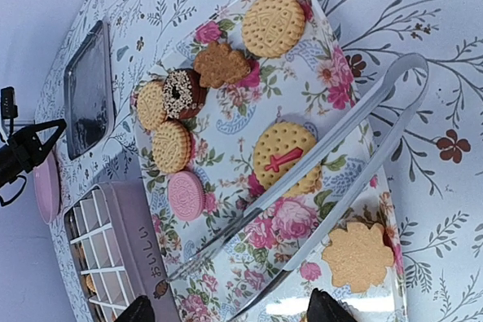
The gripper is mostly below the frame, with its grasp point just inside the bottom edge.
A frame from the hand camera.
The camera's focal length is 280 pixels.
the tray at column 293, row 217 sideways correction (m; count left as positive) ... -0.042
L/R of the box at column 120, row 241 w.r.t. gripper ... left
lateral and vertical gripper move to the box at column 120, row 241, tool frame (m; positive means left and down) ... [0.101, 0.079]
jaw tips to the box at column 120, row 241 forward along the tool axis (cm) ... 12.6
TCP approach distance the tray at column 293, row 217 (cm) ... 8.6
